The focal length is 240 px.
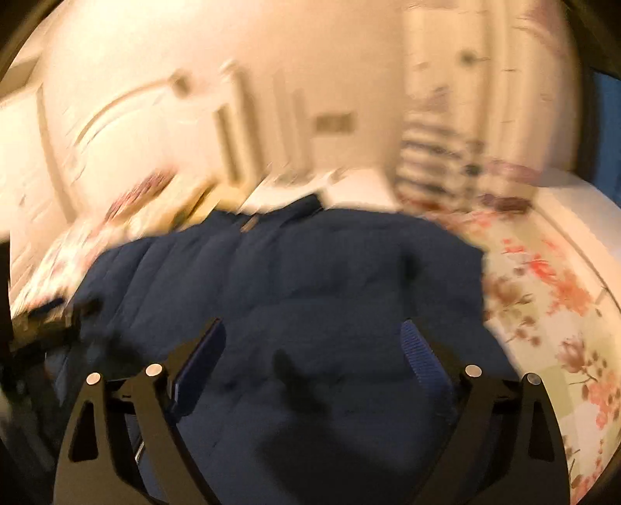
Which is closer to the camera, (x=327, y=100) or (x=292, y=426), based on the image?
(x=292, y=426)

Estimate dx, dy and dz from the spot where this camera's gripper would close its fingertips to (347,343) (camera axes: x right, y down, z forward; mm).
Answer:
(22, 19, 20)

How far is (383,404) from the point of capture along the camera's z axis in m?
0.111

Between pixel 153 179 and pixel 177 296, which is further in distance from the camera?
pixel 153 179

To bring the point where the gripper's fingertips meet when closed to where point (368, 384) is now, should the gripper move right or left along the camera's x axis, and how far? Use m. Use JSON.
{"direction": "right", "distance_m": 0.032}

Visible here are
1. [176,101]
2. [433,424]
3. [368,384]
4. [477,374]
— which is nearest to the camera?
[477,374]

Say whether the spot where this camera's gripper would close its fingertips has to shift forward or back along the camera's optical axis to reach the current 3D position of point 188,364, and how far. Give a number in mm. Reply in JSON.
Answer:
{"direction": "back", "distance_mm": 59}

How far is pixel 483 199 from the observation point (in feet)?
1.004

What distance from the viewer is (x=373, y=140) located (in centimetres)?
87.4

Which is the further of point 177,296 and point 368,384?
point 177,296

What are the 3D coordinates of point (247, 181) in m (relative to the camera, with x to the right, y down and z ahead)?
(-0.283, -0.336, 0.991)

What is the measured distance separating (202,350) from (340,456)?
8.7cm

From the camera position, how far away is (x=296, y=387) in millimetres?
129

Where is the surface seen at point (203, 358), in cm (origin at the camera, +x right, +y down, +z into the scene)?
(-4.2, 3.9, 8.1)

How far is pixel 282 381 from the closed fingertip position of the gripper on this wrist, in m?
0.044

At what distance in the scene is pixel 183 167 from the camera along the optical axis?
0.975 metres

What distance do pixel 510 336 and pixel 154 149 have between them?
136.7 centimetres

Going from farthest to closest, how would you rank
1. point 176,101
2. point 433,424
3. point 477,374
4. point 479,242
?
point 176,101 > point 479,242 > point 433,424 > point 477,374

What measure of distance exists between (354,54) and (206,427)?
3.465ft

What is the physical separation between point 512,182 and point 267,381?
0.390m

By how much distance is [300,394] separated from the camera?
0.125m

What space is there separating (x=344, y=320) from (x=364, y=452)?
92 millimetres

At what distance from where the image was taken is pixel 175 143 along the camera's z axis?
89.9 cm

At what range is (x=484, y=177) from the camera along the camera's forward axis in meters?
0.295

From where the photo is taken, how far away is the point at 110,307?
211 millimetres

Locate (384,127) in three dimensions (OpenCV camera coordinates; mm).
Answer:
(289, -522, 834)

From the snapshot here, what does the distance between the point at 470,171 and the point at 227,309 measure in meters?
0.552
